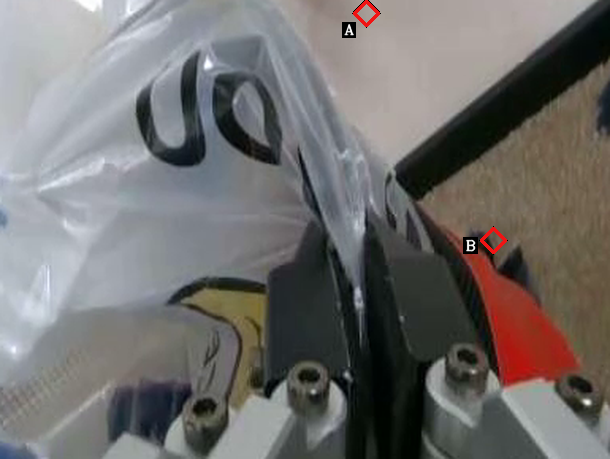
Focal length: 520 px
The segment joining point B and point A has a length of 8in.
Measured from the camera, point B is 20in away.
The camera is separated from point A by 18in.
